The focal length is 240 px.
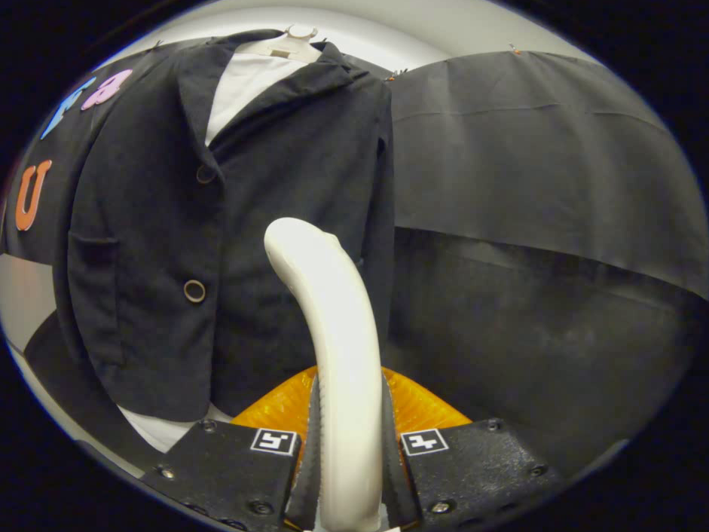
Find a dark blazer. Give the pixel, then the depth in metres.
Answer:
[169, 222], 0.167 metres

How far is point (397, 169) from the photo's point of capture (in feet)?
2.014

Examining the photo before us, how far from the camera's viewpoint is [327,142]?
24.0 centimetres

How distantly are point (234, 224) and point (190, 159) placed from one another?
0.088 m

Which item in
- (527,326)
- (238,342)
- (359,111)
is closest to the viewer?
(238,342)

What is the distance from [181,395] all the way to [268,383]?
4.24 inches

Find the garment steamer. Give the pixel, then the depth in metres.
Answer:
[334, 328], 0.110 metres

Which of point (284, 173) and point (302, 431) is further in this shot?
point (284, 173)

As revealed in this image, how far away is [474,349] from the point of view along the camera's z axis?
1.454ft

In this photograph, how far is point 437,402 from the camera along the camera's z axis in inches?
3.44

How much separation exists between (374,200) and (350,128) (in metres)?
0.118

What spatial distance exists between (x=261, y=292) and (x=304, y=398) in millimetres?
146

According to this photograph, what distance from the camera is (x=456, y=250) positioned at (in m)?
0.493

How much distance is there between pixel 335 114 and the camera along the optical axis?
0.783 ft

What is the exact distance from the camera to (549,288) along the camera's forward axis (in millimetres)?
324

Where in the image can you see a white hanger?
[289,43]

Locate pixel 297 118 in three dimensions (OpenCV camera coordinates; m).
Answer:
(-0.063, -0.186, 0.213)

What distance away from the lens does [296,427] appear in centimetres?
7.2

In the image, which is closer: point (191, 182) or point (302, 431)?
point (302, 431)

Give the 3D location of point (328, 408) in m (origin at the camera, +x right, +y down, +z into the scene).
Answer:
(-0.012, 0.072, 0.089)
